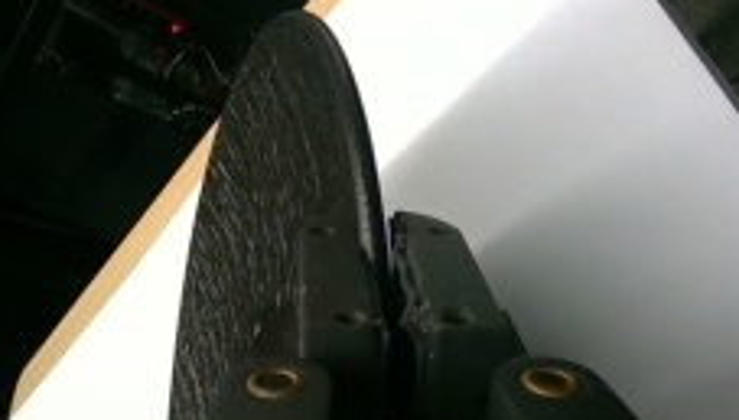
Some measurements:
I need to know which is nearer the camera, point (711,17) or point (66,284).
(A) point (711,17)
(B) point (66,284)
-> (A)
Estimate the depth separation of point (144,40) relative to point (255,372).
(A) 130.0 centimeters
(B) 208.5 centimeters
(C) 334.4 centimeters
(D) 81.0 centimeters
-> (B)
what depth is point (522,60) at
(A) 17.1 centimeters
(B) 26.9 centimeters
-> (B)
quick q: point (421,183) farther from cam than point (359,350)?
(A) No
(B) Yes
-> (B)
What distance separates point (359,350) from point (144,40)?
(A) 411.1 centimeters
(B) 225.7 centimeters
(C) 748.6 centimeters
-> (B)
